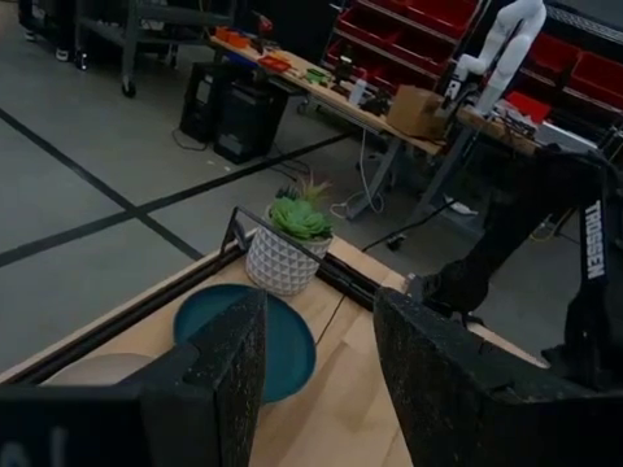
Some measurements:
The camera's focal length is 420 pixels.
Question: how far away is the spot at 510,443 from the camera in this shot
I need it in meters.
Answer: roughly 0.05 meters

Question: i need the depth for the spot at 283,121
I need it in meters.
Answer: roughly 4.48 meters

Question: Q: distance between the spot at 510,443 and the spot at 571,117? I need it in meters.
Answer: roughly 4.35 meters

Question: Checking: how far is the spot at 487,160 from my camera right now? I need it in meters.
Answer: roughly 3.55 meters

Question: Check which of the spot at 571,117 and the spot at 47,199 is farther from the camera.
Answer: the spot at 571,117

